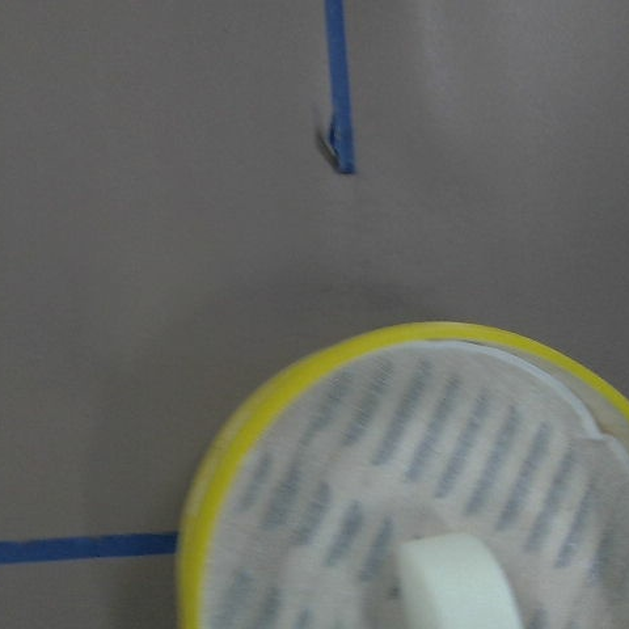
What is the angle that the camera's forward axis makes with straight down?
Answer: About 13 deg.
